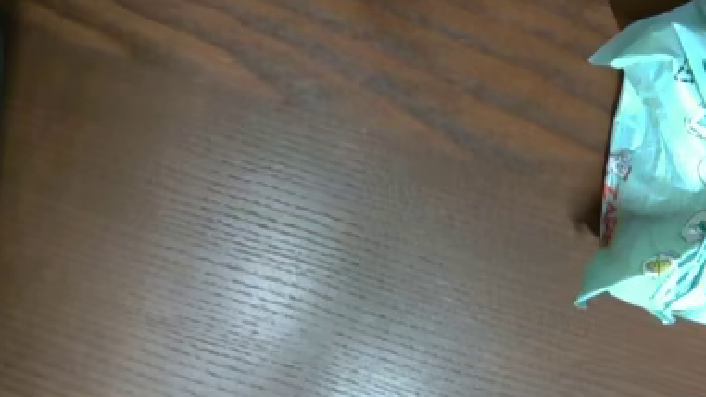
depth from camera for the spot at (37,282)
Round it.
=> 27 cm
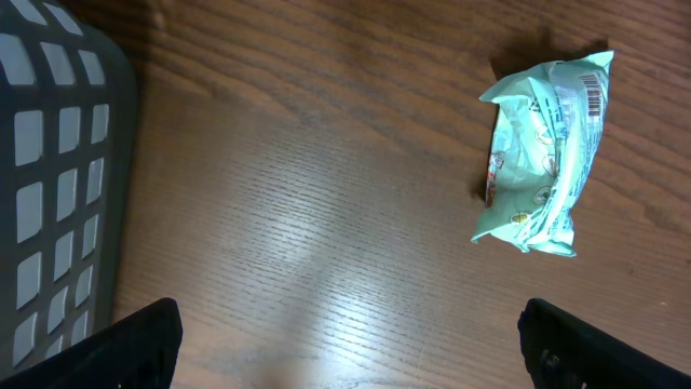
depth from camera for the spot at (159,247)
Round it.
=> 27 cm
